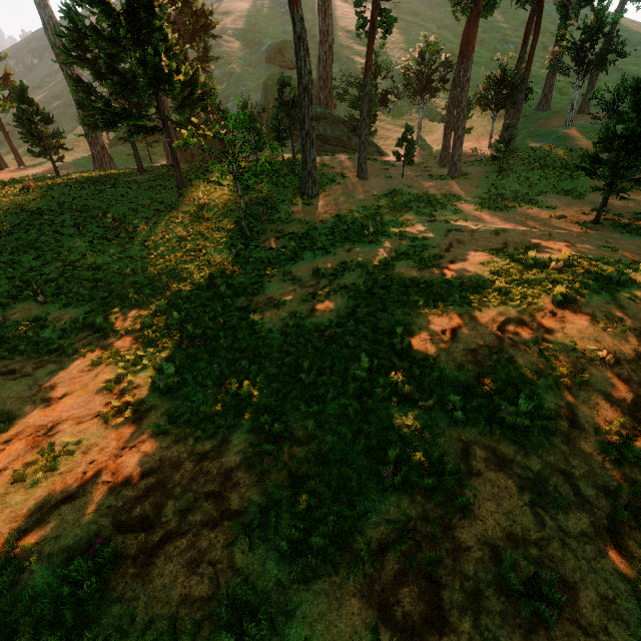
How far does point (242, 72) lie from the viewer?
49562 mm

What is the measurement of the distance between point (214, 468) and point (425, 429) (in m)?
3.91

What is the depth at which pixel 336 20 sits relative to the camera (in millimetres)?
56875

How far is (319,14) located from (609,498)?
40149 millimetres

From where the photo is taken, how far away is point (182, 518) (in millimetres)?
5039

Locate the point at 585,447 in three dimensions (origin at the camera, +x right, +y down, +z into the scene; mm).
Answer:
(4737, 2265, 5730)

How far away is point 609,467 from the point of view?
5441mm

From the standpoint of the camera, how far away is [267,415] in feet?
21.1

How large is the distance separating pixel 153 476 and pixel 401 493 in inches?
169

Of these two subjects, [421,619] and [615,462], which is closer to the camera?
[421,619]

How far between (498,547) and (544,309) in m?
6.67

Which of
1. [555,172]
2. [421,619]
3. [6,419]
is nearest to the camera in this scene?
[421,619]

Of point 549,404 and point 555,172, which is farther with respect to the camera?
point 555,172

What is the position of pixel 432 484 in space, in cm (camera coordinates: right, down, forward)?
(179, 263, 515)

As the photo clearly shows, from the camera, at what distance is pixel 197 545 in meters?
4.70

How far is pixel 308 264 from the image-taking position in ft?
45.5

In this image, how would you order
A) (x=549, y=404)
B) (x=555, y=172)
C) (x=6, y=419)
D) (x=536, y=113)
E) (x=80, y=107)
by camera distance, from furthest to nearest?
1. (x=536, y=113)
2. (x=555, y=172)
3. (x=80, y=107)
4. (x=6, y=419)
5. (x=549, y=404)

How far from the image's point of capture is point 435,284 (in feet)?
33.5

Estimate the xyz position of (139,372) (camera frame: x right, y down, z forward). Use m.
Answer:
(-4.61, 1.32, 8.18)

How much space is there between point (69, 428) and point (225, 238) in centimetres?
1115

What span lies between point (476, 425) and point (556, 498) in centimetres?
151

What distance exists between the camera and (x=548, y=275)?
10148 mm

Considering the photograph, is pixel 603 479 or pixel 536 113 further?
pixel 536 113
